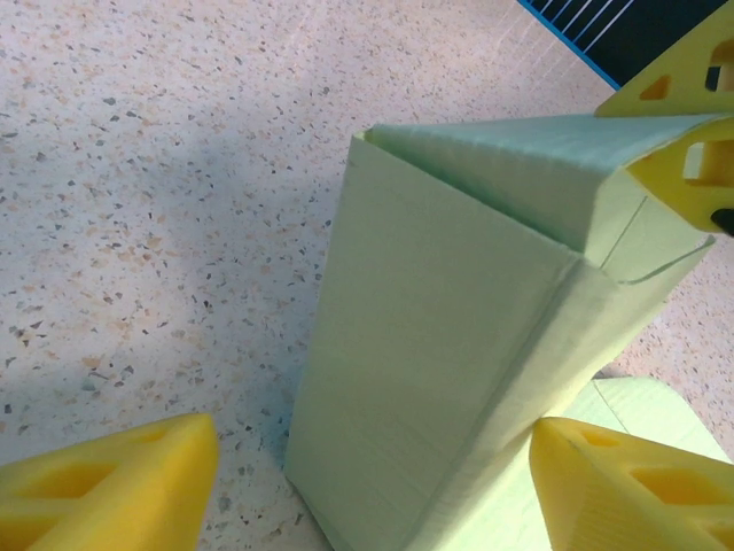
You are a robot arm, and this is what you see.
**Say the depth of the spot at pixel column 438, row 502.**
Somewhere near 8.8 cm.

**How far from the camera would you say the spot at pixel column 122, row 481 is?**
Looks like 6.4 cm.

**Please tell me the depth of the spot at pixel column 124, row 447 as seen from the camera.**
7.5 cm, roughly.

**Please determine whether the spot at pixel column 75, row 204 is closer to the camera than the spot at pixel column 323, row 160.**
Yes

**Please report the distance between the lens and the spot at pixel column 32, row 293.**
Around 12.4 cm.

